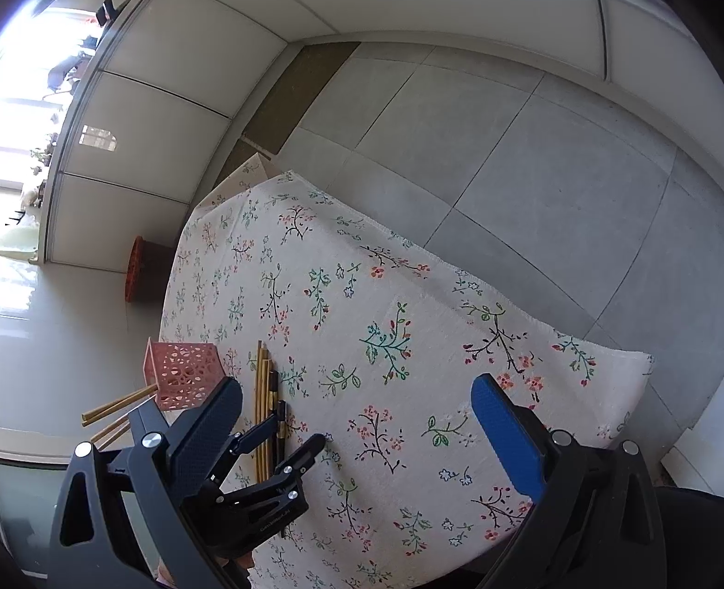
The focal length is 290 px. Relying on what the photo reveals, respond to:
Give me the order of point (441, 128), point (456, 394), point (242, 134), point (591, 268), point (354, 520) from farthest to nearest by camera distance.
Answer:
point (242, 134) > point (441, 128) > point (591, 268) > point (354, 520) > point (456, 394)

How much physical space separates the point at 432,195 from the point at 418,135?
146 mm

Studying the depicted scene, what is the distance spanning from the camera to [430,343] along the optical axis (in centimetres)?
18.0

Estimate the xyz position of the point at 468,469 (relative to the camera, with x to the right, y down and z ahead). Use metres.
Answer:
(0.070, 0.114, 0.152)

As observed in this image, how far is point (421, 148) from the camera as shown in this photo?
499 mm

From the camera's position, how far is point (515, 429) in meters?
0.073

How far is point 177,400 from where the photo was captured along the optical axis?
29.1cm

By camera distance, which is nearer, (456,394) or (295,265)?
(456,394)

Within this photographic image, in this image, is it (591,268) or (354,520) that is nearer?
(354,520)

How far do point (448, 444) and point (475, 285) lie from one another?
11.7cm

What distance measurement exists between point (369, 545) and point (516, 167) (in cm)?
54.0

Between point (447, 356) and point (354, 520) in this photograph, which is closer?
point (447, 356)

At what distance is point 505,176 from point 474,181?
0.056 metres

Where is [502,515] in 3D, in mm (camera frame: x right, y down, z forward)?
(95, 147, 130)

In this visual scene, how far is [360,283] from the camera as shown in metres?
0.219

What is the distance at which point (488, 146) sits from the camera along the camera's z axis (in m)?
0.417

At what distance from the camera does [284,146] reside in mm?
778

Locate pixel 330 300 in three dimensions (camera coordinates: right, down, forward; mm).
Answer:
(-26, 5, 237)

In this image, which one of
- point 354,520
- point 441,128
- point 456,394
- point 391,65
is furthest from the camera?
point 391,65

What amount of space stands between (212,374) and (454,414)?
0.983 ft

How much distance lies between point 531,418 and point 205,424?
0.106 m

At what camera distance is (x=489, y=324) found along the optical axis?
0.567ft

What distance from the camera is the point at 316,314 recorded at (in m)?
0.246
